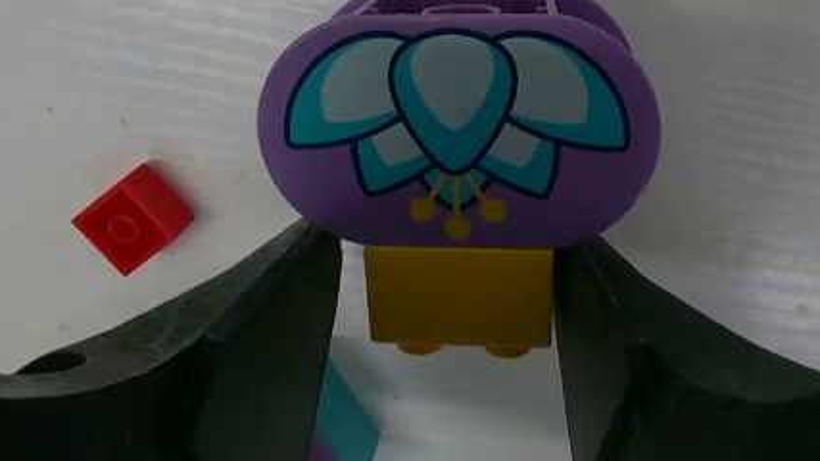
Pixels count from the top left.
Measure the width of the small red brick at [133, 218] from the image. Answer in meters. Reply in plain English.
The small red brick at [133, 218] measures 0.020m across.
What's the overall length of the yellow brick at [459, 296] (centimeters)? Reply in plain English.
The estimate for the length of the yellow brick at [459, 296] is 3.1cm.
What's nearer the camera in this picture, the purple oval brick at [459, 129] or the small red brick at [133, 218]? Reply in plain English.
Between the small red brick at [133, 218] and the purple oval brick at [459, 129], the nearer to the camera turns out to be the purple oval brick.
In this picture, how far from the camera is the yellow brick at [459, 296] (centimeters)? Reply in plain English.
The z-distance from the camera to the yellow brick at [459, 296] is 12.7cm.
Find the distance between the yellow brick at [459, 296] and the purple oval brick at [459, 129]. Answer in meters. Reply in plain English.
As the crow flies, the yellow brick at [459, 296] to the purple oval brick at [459, 129] is 0.031m.
